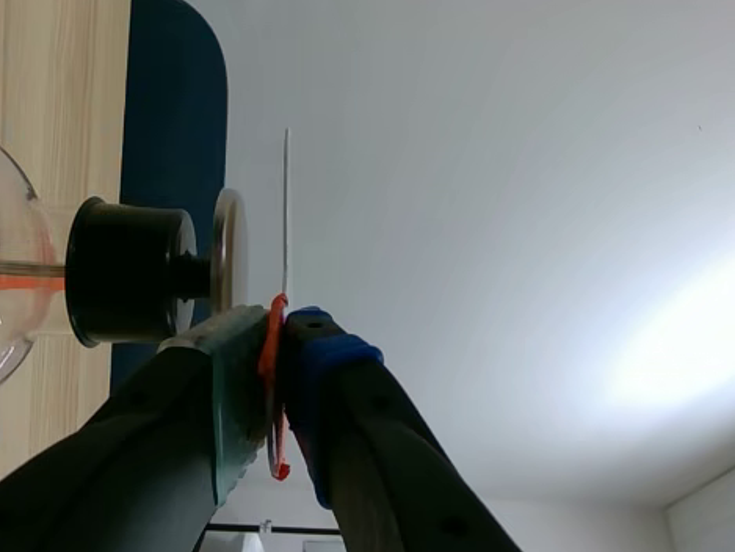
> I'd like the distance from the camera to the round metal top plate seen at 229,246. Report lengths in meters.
0.142 m
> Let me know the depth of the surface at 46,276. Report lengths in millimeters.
142 mm
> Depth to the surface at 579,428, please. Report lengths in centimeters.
198.5 cm
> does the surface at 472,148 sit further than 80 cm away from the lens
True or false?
True
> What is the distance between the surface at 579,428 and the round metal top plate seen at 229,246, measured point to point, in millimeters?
2039 mm
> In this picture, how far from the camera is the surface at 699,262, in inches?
54.2 in
